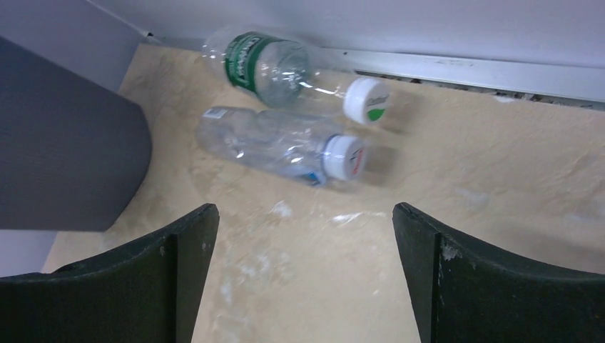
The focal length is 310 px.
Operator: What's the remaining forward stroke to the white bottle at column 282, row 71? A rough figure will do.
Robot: 15 cm.
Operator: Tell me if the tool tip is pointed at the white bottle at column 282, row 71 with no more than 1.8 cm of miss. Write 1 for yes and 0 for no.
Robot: 0
